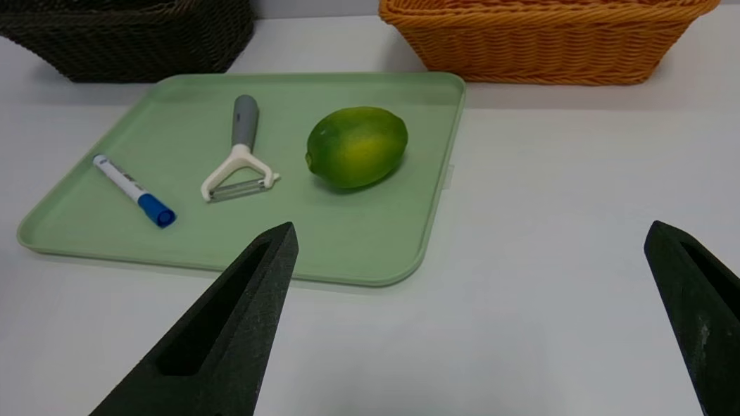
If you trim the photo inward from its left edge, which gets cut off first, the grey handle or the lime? The grey handle.
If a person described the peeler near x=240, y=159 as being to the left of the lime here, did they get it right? Yes.
